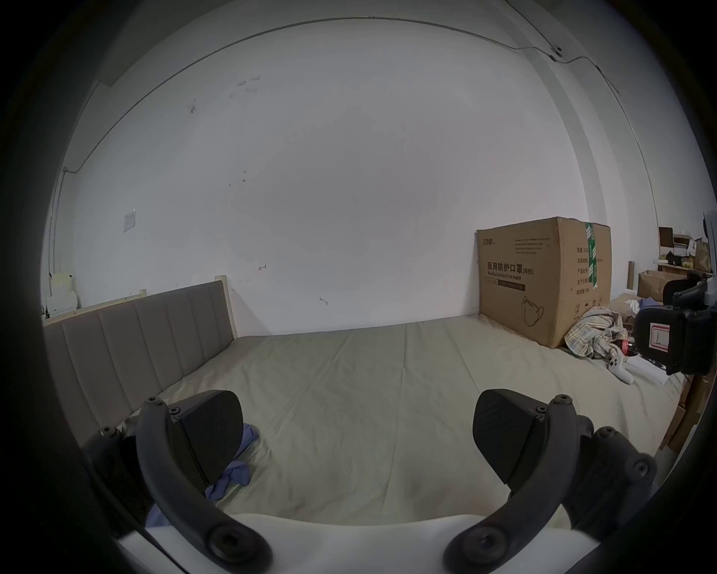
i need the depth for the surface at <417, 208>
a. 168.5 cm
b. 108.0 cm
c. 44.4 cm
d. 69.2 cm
b
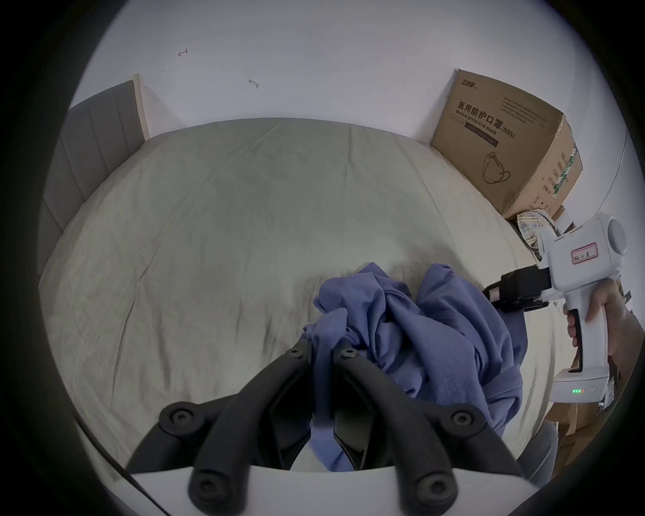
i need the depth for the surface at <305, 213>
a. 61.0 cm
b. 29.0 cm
b
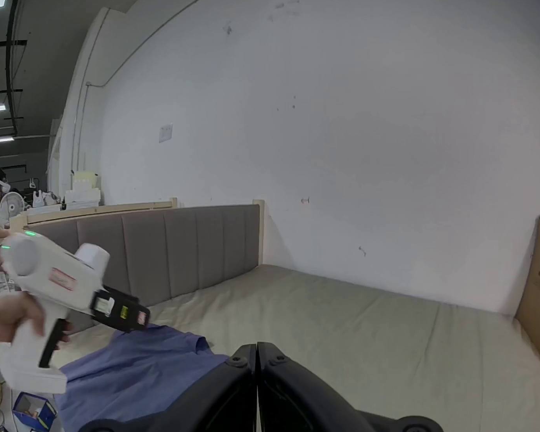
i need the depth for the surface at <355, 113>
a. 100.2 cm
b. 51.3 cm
a
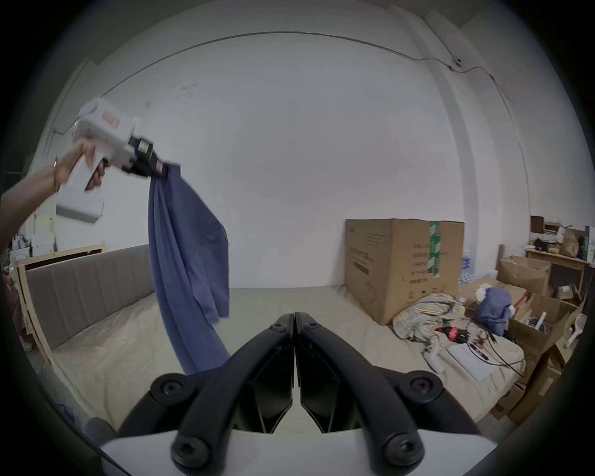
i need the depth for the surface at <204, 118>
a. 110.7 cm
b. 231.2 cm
a
